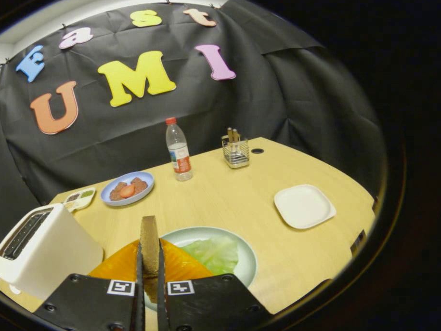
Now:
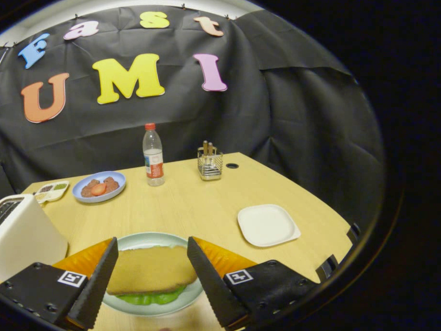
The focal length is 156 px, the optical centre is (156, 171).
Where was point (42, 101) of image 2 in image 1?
[54, 112]
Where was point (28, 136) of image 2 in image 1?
[46, 148]
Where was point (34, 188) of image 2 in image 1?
[61, 198]
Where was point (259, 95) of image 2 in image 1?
[267, 78]
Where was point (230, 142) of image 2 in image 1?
[250, 128]
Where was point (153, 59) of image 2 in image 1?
[157, 55]
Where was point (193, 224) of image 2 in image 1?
[230, 214]
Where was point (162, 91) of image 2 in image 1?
[173, 86]
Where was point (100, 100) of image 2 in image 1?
[113, 103]
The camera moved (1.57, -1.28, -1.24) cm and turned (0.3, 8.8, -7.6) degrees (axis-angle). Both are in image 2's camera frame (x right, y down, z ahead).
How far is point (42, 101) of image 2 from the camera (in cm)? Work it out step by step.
Match in image 1: (54, 112)
Lens distortion: too large to triangulate
Depth by eye ~ 59.7 cm
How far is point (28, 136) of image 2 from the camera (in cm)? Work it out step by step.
Match in image 1: (46, 148)
Lens distortion: too large to triangulate
Depth by eye ~ 64.0 cm
